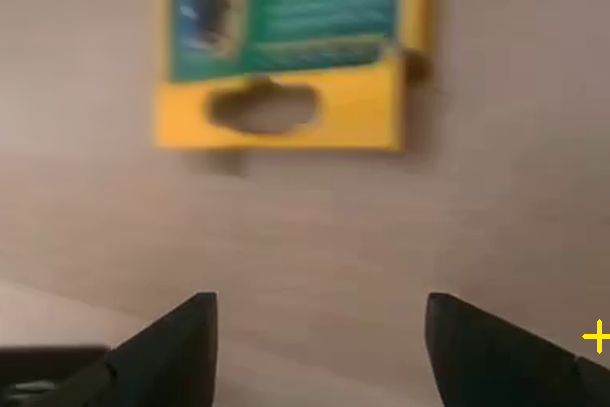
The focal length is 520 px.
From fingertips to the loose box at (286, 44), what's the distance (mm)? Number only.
62
